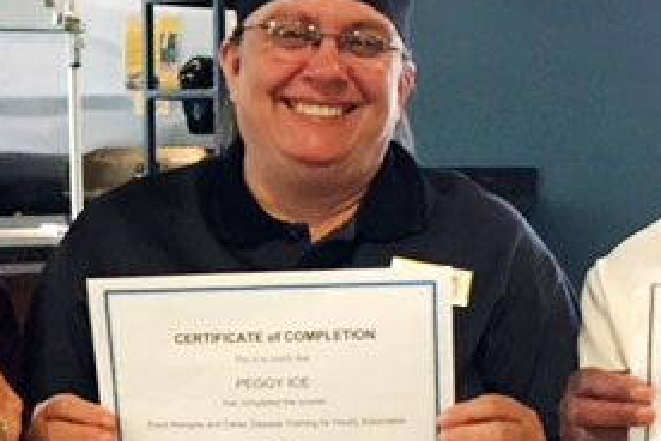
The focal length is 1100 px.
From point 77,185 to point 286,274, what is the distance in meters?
1.92

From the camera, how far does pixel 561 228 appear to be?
515 cm

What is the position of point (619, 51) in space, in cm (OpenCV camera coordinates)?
(130, -76, 500)

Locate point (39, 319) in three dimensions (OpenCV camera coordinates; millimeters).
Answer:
(-395, 135, 1479)

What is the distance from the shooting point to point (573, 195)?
16.8ft

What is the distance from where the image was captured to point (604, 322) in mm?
1452

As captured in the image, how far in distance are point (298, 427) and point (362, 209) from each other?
0.39 meters

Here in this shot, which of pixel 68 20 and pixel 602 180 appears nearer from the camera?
pixel 68 20

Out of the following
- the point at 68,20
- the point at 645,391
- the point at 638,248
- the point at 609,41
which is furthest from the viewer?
the point at 609,41

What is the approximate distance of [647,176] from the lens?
505cm

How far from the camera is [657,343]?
1190 millimetres

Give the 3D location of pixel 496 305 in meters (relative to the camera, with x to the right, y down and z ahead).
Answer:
(0.22, 0.11, 1.50)

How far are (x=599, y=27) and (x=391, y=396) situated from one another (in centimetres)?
405

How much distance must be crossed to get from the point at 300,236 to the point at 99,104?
3.92 metres

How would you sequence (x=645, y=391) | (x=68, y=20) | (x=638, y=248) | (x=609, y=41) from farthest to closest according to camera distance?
(x=609, y=41) → (x=68, y=20) → (x=638, y=248) → (x=645, y=391)

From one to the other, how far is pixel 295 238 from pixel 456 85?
3.74m

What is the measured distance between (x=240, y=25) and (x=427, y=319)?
56cm

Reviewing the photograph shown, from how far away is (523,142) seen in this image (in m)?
5.15

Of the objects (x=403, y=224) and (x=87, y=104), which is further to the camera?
(x=87, y=104)

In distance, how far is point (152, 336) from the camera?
4.08 ft

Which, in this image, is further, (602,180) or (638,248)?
(602,180)

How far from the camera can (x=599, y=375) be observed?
4.06 feet

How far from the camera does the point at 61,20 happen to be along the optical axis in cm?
308
